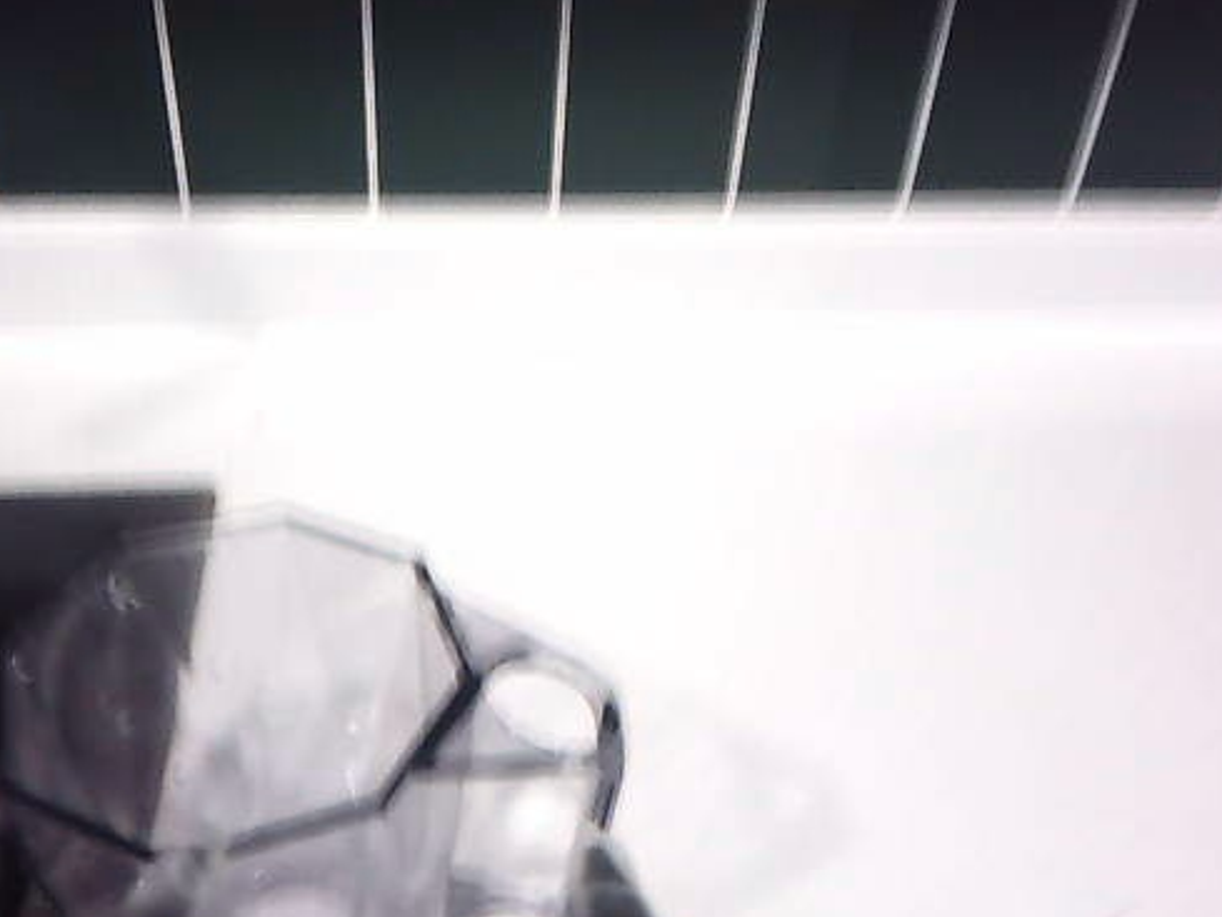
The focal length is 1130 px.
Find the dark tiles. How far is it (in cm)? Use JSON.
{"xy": [446, 6], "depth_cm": 43.9}
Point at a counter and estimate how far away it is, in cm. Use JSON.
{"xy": [895, 583], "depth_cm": 36.9}
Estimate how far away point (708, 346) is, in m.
0.50
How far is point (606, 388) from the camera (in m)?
0.47
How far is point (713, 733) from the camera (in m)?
0.31
